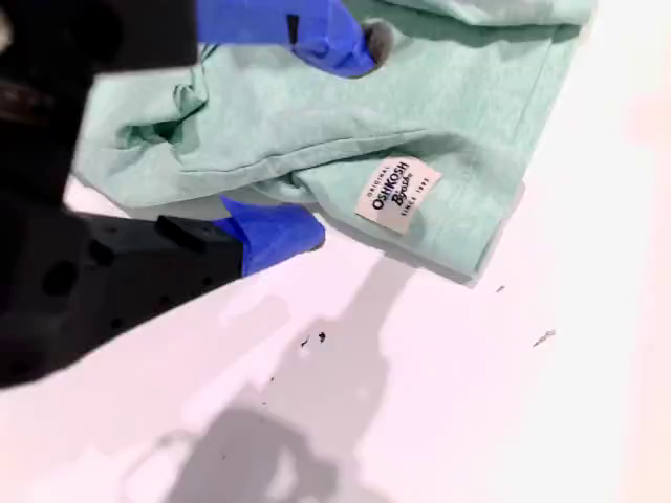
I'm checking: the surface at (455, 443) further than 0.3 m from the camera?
Nope.

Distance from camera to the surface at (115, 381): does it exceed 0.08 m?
Yep.

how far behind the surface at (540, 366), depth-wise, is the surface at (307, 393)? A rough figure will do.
0.02 m.

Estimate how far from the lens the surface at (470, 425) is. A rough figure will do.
0.14 m.

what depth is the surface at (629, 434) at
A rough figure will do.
0.12 m.

